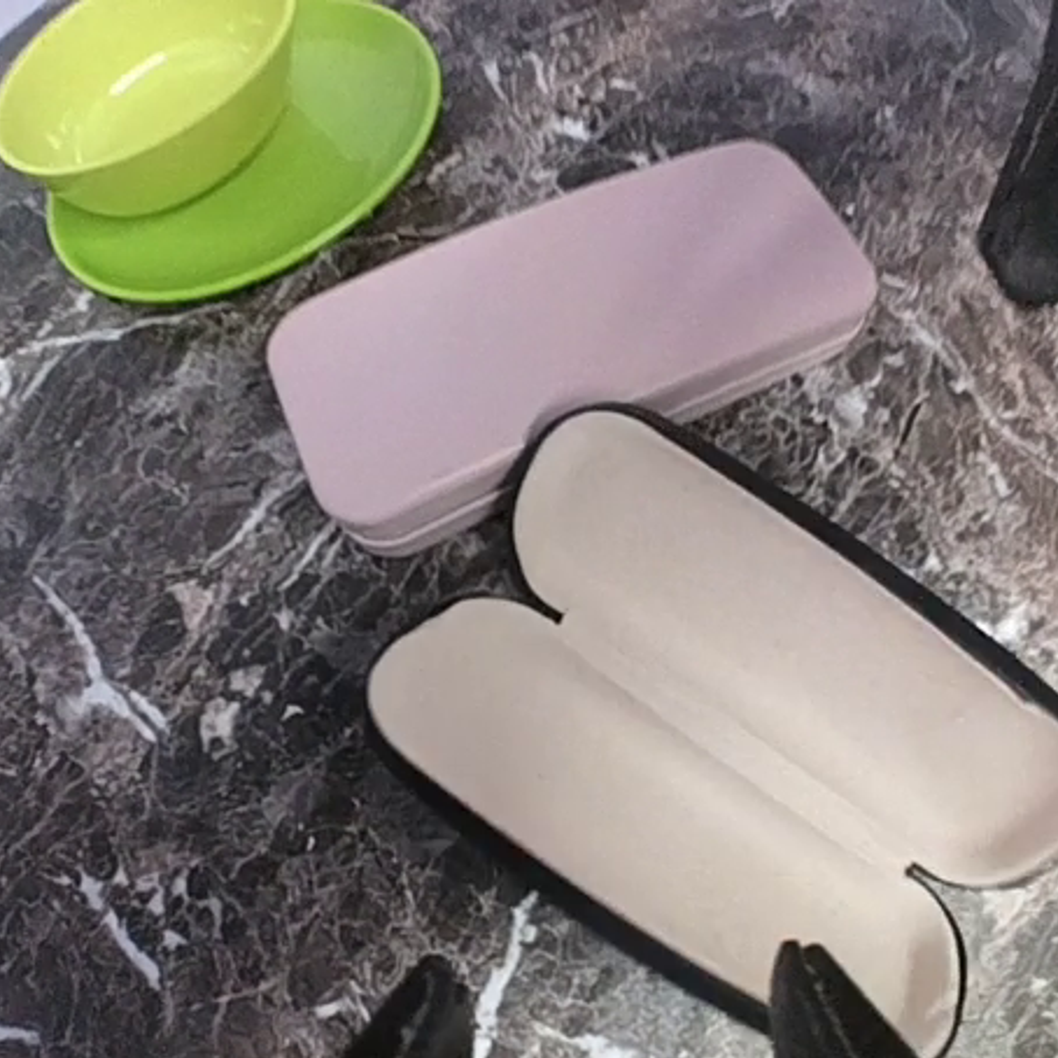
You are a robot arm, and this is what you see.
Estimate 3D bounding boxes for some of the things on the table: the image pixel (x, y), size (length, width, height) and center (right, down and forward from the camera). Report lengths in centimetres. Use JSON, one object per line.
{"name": "pink glasses case", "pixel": [686, 287], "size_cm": [15.9, 7.1, 3.1], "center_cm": [1.4, -5.3, 21.5]}

